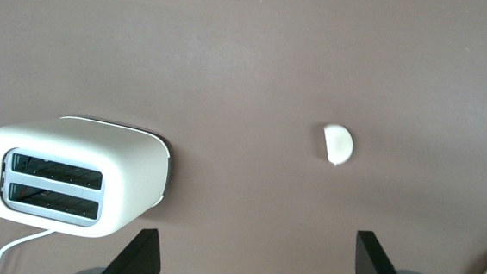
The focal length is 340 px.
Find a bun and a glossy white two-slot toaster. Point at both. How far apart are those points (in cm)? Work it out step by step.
Bun: pixel (338, 145), depth ≈ 54.6 cm
Glossy white two-slot toaster: pixel (82, 188), depth ≈ 45.1 cm
Offset across the image ≈ 36.8 cm
Depth offset = 54.6 − 45.1 = 9.5 cm
Distance = √(offset across the image² + depth offset²) = √(36.8² + 9.5²) = 38.0 cm
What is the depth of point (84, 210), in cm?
46.6
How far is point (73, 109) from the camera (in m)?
0.598
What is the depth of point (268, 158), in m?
0.579
